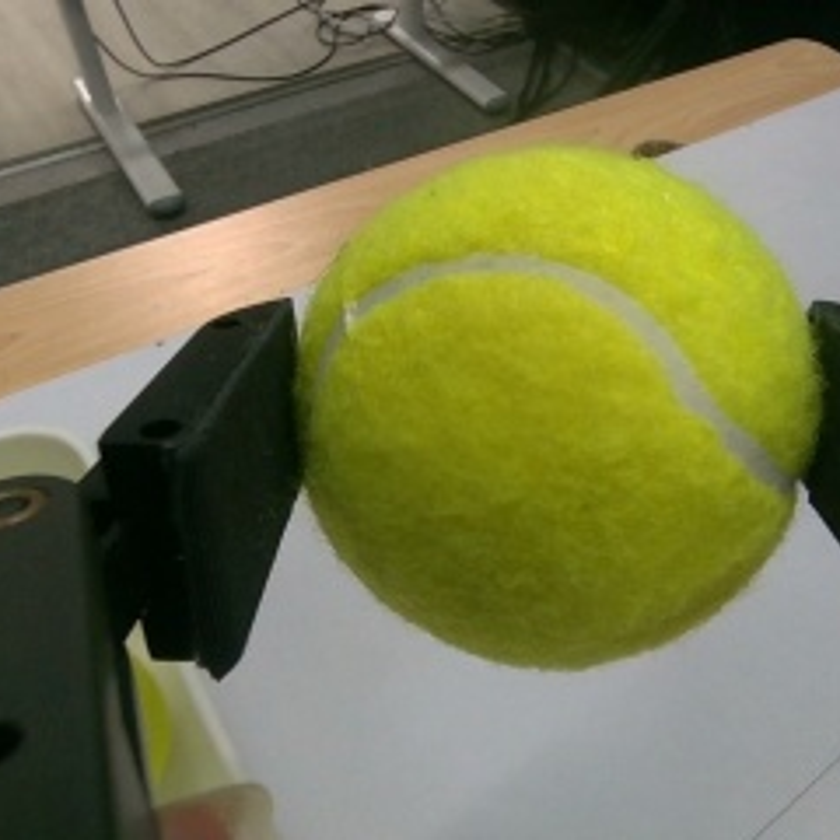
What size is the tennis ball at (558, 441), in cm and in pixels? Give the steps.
Actual size ≈ 6.7 cm
Edges: (558, 148), (558, 666)
Size in the image = 666 − 148 = 518 px
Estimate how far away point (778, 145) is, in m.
0.506
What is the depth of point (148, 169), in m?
1.526
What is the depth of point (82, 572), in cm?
6.5
